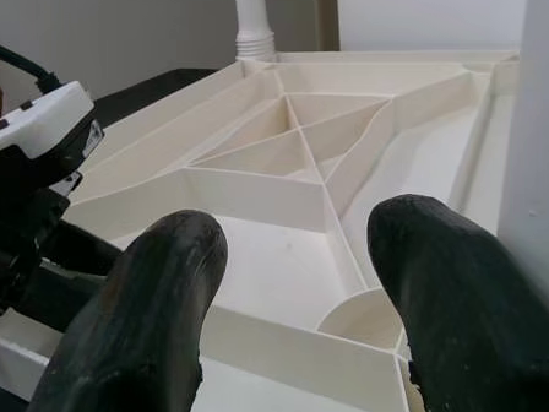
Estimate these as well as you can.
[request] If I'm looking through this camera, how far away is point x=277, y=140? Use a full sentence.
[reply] Point x=277, y=140 is at a depth of 0.383m.
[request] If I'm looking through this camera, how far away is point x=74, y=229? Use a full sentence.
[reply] Point x=74, y=229 is at a depth of 0.257m.
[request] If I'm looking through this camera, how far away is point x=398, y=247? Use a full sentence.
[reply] Point x=398, y=247 is at a depth of 0.091m.
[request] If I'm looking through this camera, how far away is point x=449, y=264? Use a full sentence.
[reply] Point x=449, y=264 is at a depth of 0.074m.
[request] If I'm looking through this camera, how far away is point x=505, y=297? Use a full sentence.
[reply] Point x=505, y=297 is at a depth of 0.066m.
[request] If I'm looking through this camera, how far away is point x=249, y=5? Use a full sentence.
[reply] Point x=249, y=5 is at a depth of 0.612m.
